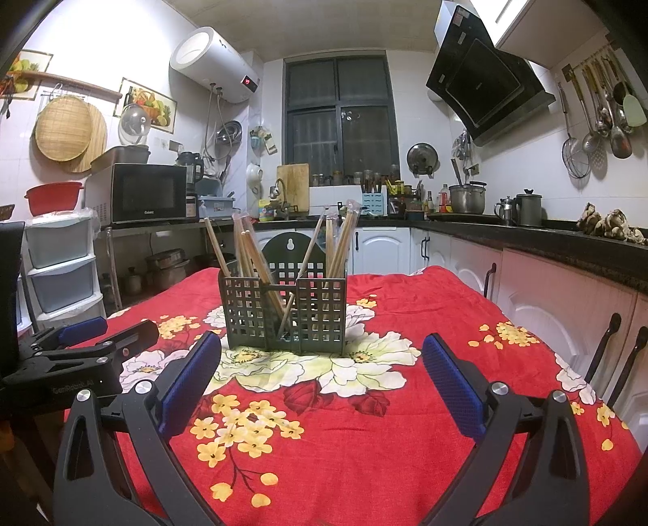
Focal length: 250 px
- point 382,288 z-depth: 22.3 inches.
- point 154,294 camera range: 41.6 inches.
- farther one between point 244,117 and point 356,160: Point 356,160.
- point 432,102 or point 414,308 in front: Point 414,308.
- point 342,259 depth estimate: 13.7 inches.
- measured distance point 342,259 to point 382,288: 9.9 inches.
